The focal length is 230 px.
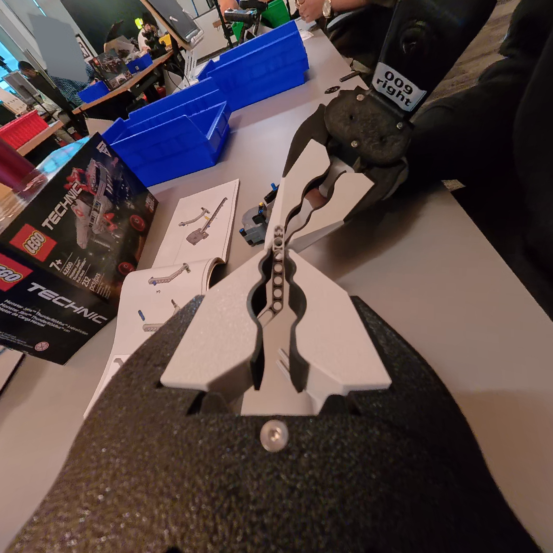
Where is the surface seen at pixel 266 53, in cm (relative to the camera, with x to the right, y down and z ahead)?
(-2.4, -55.6, 57.9)

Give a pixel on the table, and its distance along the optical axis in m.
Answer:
(389, 263), 0.229 m

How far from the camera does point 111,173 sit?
37.1 cm

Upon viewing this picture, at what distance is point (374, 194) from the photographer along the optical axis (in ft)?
0.610

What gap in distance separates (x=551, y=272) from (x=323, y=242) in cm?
18.4

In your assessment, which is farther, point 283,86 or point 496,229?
point 283,86

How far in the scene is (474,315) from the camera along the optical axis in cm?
18.0

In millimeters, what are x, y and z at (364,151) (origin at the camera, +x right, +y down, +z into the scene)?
(71, -100, 185)

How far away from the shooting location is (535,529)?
0.117 m

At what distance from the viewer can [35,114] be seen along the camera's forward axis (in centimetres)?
161.1

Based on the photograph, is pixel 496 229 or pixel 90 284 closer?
pixel 496 229

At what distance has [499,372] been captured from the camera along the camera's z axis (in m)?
0.156

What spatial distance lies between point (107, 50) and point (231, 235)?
3746mm

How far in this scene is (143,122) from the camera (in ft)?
1.981

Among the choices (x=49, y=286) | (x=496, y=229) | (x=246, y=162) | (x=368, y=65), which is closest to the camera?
(x=496, y=229)

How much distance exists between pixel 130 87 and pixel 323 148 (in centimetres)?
365.8

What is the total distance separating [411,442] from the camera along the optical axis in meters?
0.049

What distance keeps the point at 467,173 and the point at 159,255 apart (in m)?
0.416
